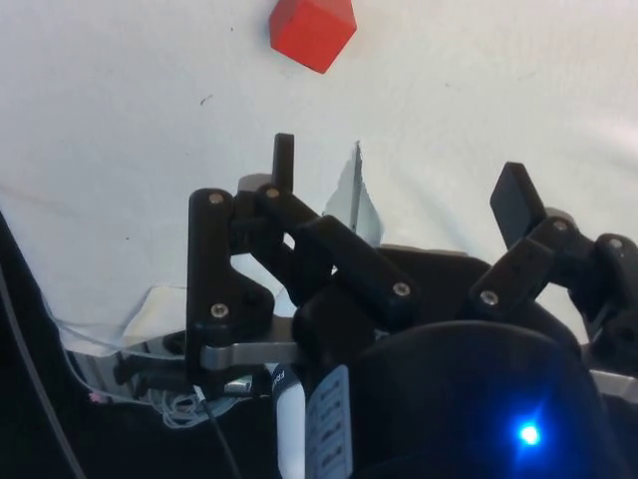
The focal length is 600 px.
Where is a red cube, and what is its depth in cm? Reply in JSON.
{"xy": [312, 30], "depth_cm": 46.2}
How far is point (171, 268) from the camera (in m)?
0.736
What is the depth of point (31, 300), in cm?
79.7
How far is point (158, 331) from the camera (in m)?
0.803
